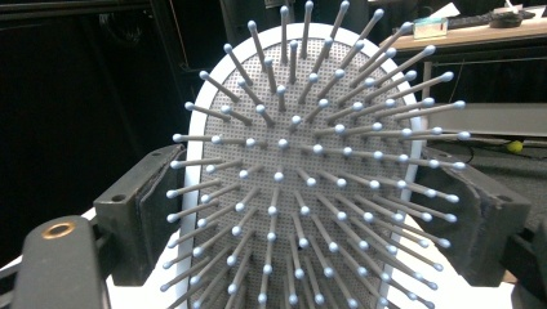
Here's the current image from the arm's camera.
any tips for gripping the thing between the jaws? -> Grip it by the rim, avoid bending the bristles.
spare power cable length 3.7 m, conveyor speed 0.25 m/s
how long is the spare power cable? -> 3.7 m
Give an estimate of the distance between the pale blue hairbrush near 303,174 and the point at 169,200. -> ~4.1 cm
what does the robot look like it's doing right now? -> It seems to be lining up its gripper to grasp a hairbrush, or already holding it.
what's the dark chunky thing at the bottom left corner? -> It's part of one of the gripper's fingers.
